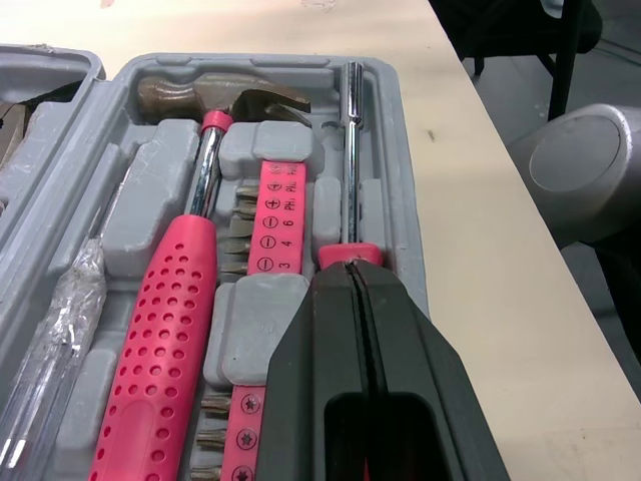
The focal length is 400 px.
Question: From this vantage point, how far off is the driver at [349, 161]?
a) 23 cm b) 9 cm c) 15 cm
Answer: c

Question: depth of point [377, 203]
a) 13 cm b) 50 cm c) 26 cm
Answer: a

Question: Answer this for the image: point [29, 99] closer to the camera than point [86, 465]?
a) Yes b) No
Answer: b

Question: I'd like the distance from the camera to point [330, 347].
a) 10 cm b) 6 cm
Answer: b

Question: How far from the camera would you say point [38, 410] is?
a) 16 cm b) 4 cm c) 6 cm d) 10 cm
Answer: d

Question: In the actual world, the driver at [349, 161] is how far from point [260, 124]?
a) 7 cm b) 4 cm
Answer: b

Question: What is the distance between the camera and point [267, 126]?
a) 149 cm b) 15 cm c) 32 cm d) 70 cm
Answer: b

